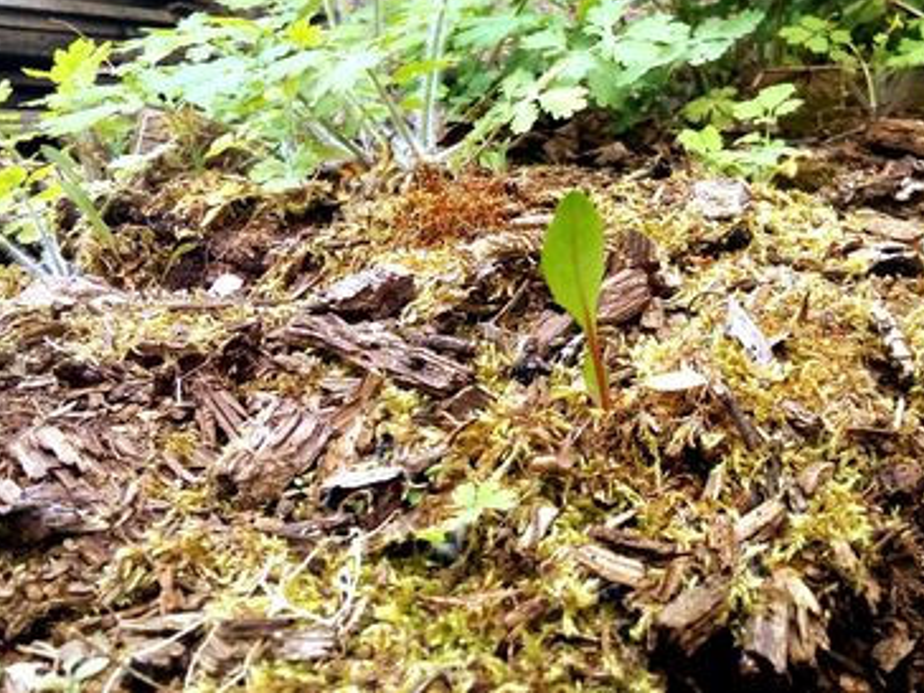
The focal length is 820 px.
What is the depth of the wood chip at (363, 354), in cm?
27.3
